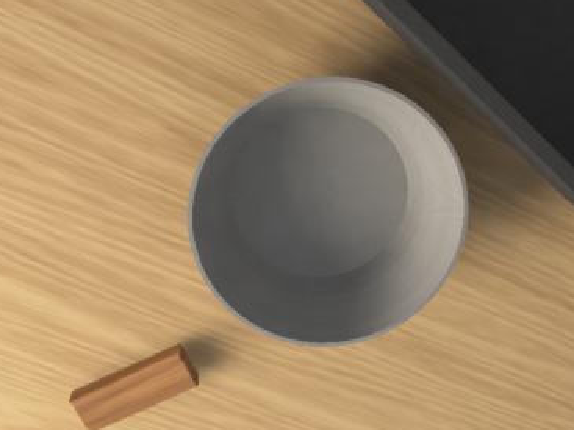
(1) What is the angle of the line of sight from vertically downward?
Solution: 18 deg
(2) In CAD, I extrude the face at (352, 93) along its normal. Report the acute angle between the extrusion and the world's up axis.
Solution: 65 deg
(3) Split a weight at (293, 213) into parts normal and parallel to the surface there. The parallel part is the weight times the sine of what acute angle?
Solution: 0 deg
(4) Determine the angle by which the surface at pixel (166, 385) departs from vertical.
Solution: 90 deg
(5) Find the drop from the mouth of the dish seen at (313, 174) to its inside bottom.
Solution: 3.5 centimetres
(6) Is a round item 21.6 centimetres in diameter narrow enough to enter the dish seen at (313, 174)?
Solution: no
